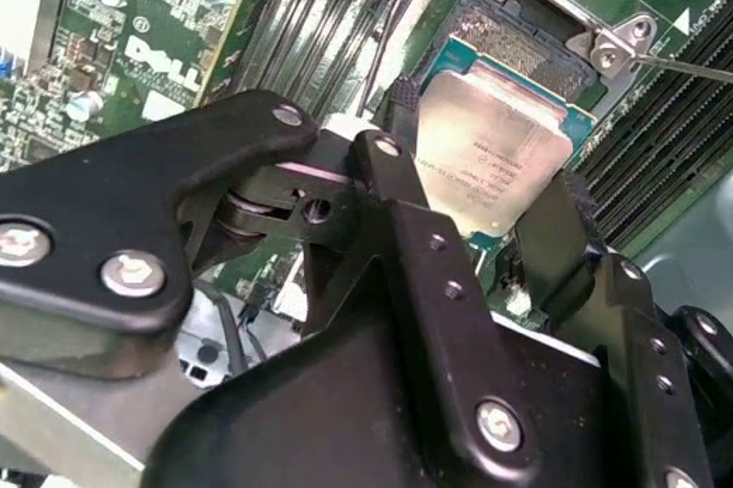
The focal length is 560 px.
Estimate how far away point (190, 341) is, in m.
0.291
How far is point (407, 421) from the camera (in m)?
0.065
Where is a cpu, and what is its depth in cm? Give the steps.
Location: (488, 156)
Edge pixels: (418, 106), (544, 188)
Size in pixels = sqrt((544 - 418)^2 + (188 - 106)^2) = 150 px
Physical size ≈ 4.2 cm
Distance from the camera = focal length * physical size / size in pixels = 560 * 4.2 / 150 = 15.7 cm
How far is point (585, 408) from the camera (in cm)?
8.2
